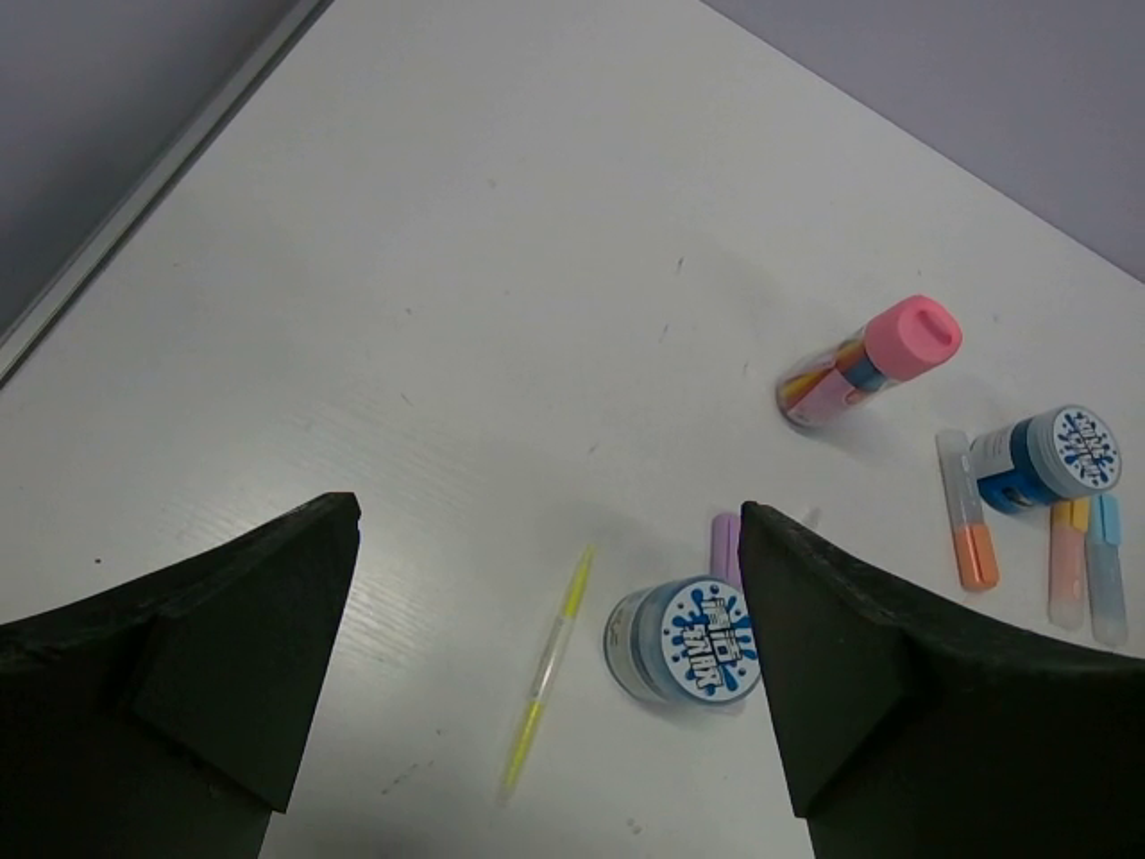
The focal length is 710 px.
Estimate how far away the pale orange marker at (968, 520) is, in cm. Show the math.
True size ≈ 11.8 cm
Edges: (950, 430), (982, 588)
Size in pixels = √((982 - 950)² + (588 - 430)²) = 161 px
Depth = focal length × true size / size in pixels = 710 × 11.8 / 161 = 52.0 cm
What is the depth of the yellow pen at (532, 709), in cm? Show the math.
True size ≈ 14.3 cm
Edges: (499, 802), (592, 546)
Size in pixels = √((592 - 499)² + (802 - 546)²) = 272 px
Depth = focal length × true size / size in pixels = 710 × 14.3 / 272 = 37.3 cm
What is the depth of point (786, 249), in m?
0.533
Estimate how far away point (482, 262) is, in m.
0.449
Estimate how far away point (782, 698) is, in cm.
11.7
